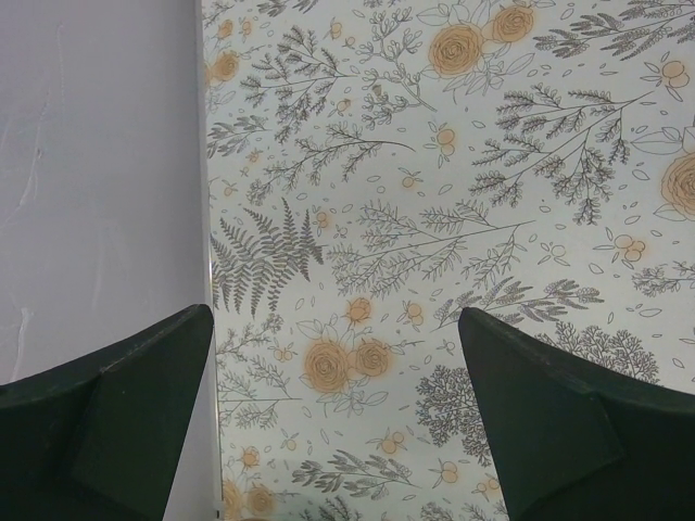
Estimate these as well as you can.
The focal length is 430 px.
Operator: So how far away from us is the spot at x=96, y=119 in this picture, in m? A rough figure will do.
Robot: 0.36 m
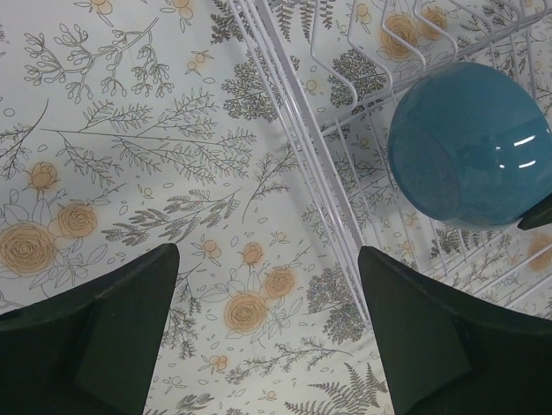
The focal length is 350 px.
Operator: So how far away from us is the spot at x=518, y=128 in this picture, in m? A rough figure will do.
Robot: 0.18 m
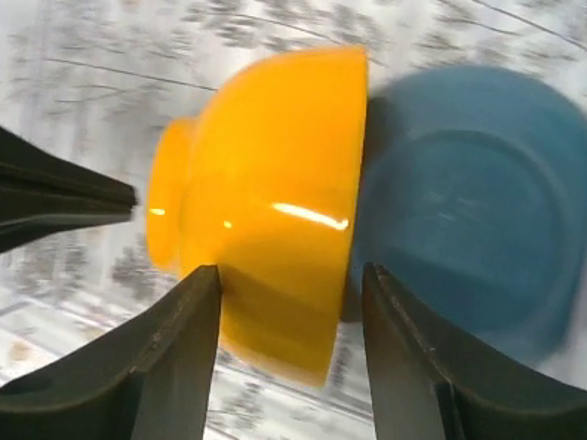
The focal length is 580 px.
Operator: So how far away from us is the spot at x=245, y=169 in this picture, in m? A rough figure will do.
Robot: 0.15 m
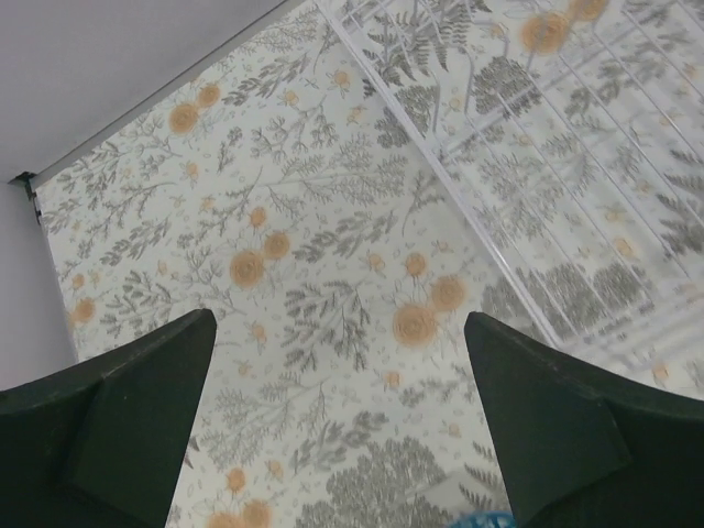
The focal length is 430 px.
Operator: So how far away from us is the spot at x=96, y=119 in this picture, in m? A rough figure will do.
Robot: 0.54 m
